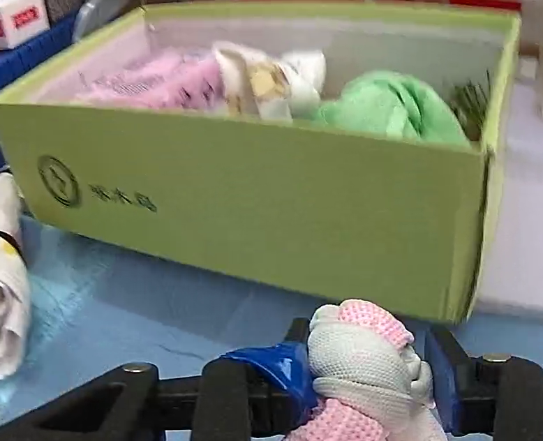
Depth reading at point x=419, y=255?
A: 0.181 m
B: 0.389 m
A: 0.181 m
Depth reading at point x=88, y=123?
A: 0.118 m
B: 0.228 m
B: 0.228 m
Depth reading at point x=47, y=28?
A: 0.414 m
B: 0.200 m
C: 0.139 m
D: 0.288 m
A: 0.414 m
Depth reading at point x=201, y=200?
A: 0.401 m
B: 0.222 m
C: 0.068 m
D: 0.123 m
B: 0.222 m
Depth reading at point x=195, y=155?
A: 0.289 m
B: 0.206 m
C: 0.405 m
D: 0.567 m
B: 0.206 m
